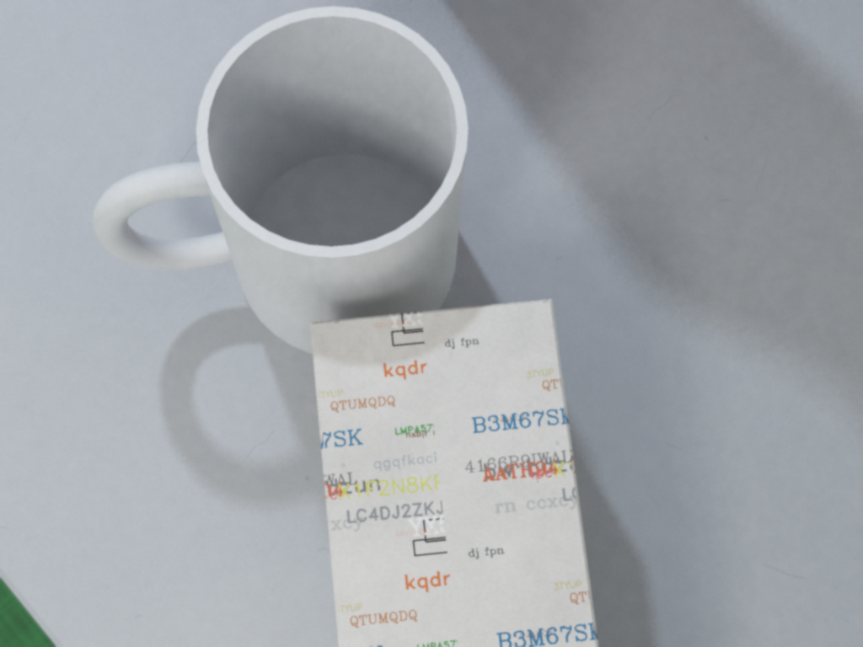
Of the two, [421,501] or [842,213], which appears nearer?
[421,501]

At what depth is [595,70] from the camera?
54.8cm

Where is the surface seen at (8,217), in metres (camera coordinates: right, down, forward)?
(-0.143, -0.036, 0.529)

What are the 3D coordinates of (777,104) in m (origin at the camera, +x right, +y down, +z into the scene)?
(0.120, -0.076, 0.545)

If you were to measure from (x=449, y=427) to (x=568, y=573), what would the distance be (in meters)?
0.051

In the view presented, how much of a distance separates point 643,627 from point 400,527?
11.0 centimetres

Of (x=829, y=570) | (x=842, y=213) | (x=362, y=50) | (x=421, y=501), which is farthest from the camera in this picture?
(x=842, y=213)

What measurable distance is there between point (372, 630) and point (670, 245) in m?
0.184

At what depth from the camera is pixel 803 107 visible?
54.5 cm

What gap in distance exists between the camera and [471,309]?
17.38 inches

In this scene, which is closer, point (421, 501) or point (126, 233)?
point (421, 501)

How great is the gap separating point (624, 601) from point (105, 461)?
0.172 meters

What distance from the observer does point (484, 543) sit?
423 millimetres

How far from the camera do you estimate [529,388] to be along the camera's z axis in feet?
1.428

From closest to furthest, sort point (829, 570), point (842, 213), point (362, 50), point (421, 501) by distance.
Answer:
point (421, 501), point (362, 50), point (829, 570), point (842, 213)

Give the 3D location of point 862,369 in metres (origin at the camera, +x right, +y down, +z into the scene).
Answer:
(0.143, 0.015, 0.519)

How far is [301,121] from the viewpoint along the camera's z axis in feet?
1.641

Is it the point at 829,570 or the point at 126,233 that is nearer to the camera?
the point at 126,233

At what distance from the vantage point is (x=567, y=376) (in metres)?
0.517

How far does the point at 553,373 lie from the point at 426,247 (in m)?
0.050

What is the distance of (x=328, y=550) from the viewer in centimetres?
49.9

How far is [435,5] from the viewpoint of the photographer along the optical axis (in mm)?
554

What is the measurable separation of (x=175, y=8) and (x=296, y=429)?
0.158 m
